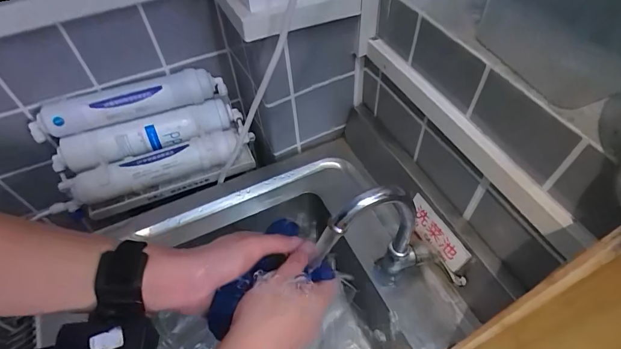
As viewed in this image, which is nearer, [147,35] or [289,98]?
[289,98]

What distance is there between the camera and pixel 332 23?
0.410 m

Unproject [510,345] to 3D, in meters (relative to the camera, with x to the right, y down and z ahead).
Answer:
(0.177, 0.151, 0.321)

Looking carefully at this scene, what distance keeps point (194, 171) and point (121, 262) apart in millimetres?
256

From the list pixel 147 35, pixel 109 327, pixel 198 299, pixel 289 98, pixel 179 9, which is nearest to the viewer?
pixel 109 327

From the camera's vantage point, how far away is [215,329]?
349mm

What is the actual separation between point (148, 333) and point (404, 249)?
10.40 inches

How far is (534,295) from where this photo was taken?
259 millimetres

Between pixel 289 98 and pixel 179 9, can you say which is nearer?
pixel 289 98

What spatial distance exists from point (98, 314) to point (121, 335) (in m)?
0.027

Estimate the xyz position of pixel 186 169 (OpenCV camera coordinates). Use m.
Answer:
(-0.186, -0.007, 0.544)

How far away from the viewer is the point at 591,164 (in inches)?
10.51

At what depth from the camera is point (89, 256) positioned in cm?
30.4

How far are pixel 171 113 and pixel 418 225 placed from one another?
1.256ft

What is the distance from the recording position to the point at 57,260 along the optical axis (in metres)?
0.296

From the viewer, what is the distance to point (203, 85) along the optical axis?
1.894 feet

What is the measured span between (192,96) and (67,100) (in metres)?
0.169

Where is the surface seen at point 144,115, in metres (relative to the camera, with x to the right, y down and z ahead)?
(-0.244, -0.086, 0.534)

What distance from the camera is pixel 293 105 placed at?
1.648 ft

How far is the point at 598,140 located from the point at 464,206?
17.9 cm

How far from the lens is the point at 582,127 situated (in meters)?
0.267

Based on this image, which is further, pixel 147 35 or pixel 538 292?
pixel 147 35

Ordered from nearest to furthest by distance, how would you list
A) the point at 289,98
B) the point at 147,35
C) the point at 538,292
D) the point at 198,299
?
the point at 538,292 < the point at 198,299 < the point at 289,98 < the point at 147,35
